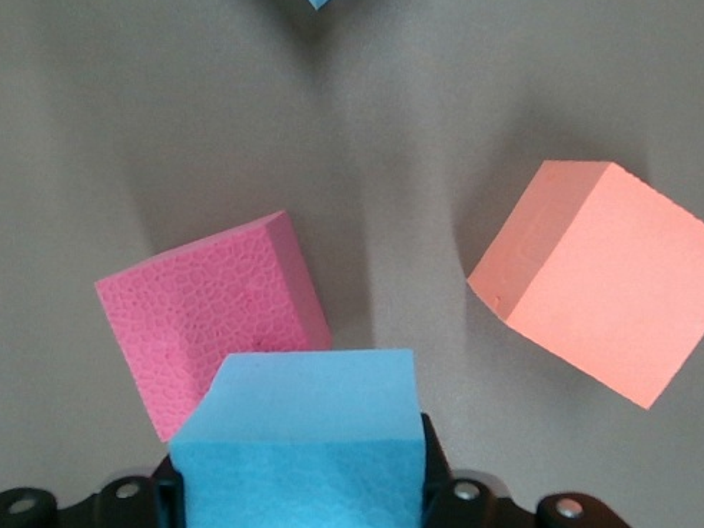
Which is nearer to the camera, would you say: the pinkish-red block near column 212, row 316 or the light blue block near column 298, row 474?
(A) the pinkish-red block
(B) the light blue block
=> B
Which is nearer to the camera, would you say: point column 540, row 294 or point column 145, row 46?
(A) point column 540, row 294
(B) point column 145, row 46
=> A
Which is nearer to the camera, would you say: point column 548, row 116 or point column 209, row 241?
(A) point column 548, row 116
(B) point column 209, row 241
=> B
Which is nearer to the camera, would you say: point column 176, row 253 or point column 268, row 0?
(A) point column 176, row 253
(B) point column 268, row 0
=> A
How far are the light blue block near column 298, row 474 and point column 145, row 46 from each other?
(A) 18.2cm
(B) 2.0cm
(C) 4.1cm
(D) 8.7cm
=> A
